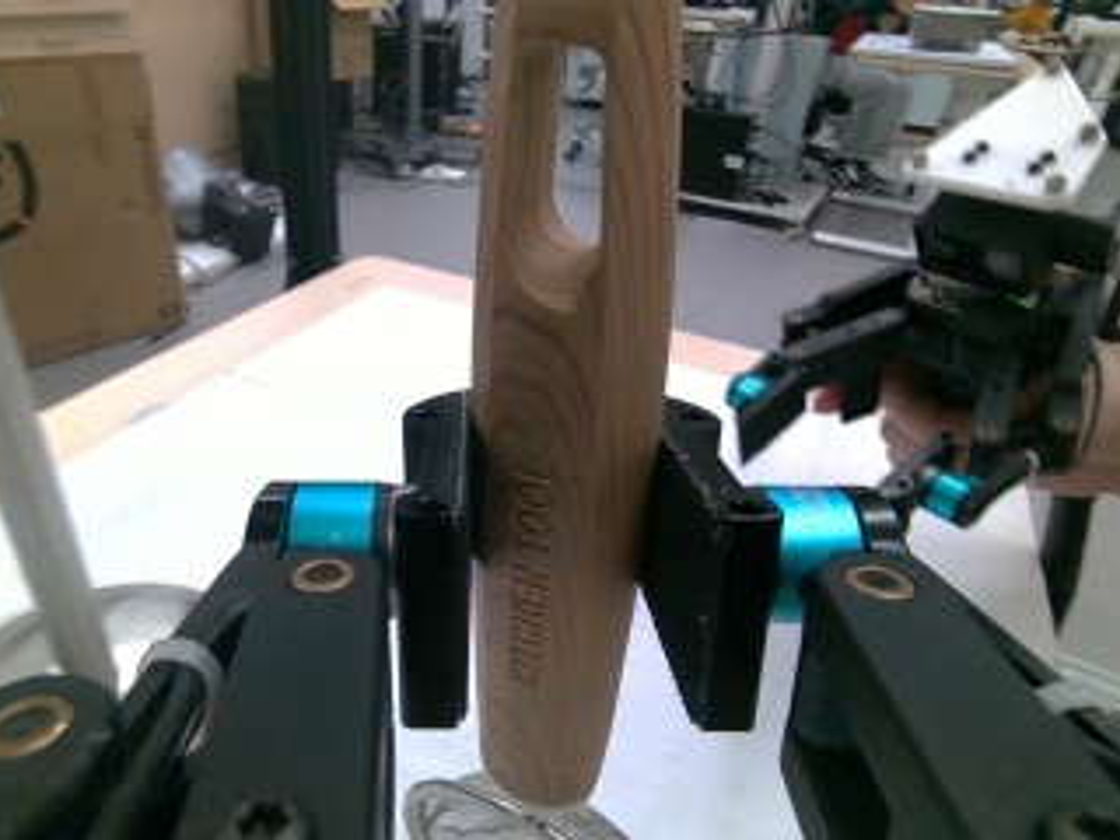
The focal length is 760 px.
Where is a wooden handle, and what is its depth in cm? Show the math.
Pixel: (568, 295)
Opposite edges: (473, 396), (658, 407)
Span in pixels = sqrt((658 - 473)^2 + (407 - 396)^2) = 185 px
Actual span ≈ 2.2 cm
Distance from the camera = focal length * actual span / span in pixels = 760 * 2.2 / 185 = 9.0 cm
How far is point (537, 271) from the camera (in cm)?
8.6
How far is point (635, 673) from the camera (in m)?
0.33
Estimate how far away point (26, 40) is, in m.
2.37
